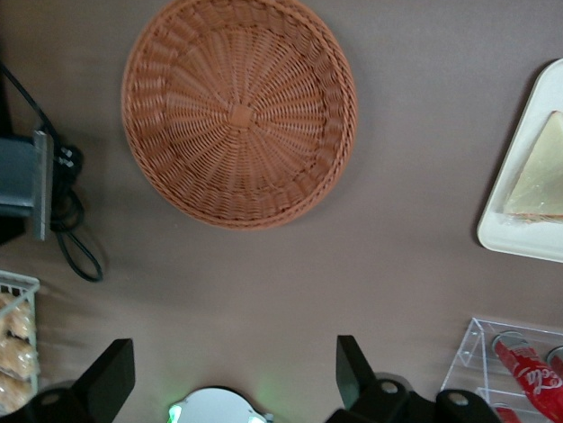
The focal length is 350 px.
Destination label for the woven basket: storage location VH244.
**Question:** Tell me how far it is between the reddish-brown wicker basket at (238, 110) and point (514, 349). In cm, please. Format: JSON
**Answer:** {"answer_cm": 55.3}

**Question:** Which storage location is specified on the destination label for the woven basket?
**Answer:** The specified storage location is VH244.

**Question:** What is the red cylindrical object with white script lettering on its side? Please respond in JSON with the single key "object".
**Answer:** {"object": "soda can"}

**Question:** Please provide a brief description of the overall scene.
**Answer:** A round, reddish-brown woven basket lies on a plain greyish-brown surface, with a pale wedge-shaped sandwich on a white tray to the right. Red cans sit in a clear container at the lower right, and a white basket of wrapped items is at the lower left. Black gripper fingers and a rounded white object appear along the bottom edge, and a black cable is visible at the left.

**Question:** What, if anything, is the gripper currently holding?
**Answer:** Nothing visible

